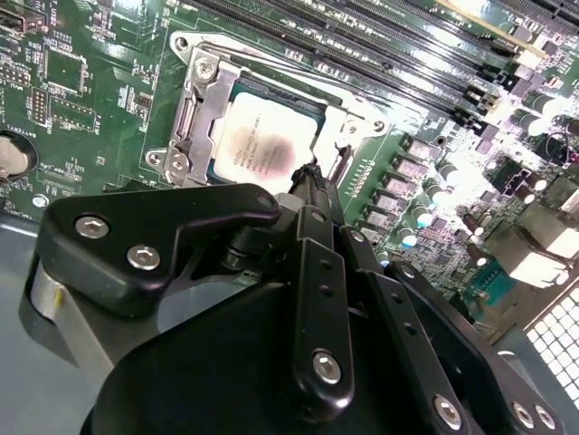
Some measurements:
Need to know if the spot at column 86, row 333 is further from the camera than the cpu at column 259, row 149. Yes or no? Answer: no
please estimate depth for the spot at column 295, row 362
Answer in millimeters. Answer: 63 millimeters
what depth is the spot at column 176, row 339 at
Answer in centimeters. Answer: 6.5 centimeters
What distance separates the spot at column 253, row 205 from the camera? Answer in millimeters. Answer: 110 millimeters
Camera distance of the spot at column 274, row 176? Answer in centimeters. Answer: 17.5 centimeters
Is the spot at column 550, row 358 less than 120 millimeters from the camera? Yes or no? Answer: no
